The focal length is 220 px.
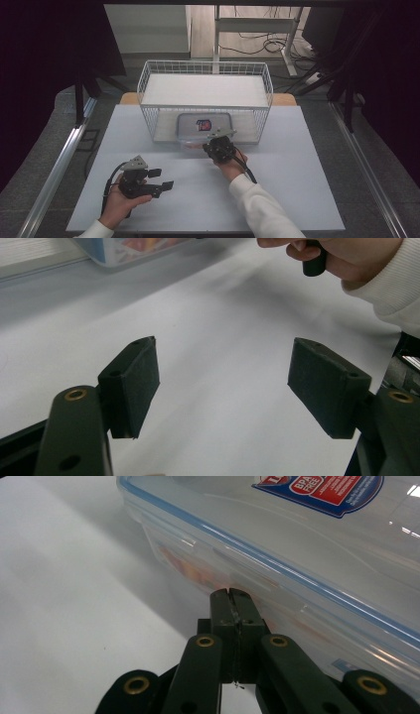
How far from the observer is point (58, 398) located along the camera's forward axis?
2.76 inches

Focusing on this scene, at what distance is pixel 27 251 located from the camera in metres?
0.18

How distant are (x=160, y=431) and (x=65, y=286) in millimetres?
154

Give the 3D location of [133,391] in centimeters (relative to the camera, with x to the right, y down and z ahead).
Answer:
(-2.8, 1.3, 7.9)

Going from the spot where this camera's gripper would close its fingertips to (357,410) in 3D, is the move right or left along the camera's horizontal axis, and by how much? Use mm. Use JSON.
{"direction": "right", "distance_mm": 43}

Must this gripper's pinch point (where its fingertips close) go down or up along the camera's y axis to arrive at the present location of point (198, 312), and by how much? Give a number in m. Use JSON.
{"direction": "up", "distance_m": 0.053}

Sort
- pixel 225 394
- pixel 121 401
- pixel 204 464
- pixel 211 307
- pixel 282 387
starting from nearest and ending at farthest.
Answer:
1. pixel 121 401
2. pixel 204 464
3. pixel 225 394
4. pixel 282 387
5. pixel 211 307

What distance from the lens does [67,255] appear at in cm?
19.6

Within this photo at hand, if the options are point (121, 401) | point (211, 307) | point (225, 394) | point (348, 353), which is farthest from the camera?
point (348, 353)

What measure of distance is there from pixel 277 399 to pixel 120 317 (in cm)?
15.9

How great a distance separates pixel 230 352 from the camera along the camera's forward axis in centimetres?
20.6

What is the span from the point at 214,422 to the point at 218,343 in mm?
76

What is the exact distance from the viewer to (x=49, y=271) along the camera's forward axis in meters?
0.19

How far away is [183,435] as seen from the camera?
15.2cm

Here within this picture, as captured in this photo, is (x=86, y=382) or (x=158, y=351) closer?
(x=86, y=382)

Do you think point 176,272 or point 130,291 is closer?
point 130,291

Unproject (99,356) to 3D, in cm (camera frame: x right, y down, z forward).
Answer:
(-8.5, 0.0, 16.5)

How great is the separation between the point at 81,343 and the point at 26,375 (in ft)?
0.13

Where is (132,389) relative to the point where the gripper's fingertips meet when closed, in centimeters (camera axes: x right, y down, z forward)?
(-3.9, 0.5, -3.4)

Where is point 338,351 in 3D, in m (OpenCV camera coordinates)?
(0.155, -0.006, 0.255)

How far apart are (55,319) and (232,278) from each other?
0.19 metres

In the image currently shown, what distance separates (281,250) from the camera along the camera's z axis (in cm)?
34.8

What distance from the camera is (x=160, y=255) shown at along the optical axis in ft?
0.82

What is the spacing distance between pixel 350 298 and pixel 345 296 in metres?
0.01

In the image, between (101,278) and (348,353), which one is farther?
(348,353)

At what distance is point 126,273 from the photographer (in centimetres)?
22.0

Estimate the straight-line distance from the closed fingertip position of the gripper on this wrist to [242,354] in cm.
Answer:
9.9
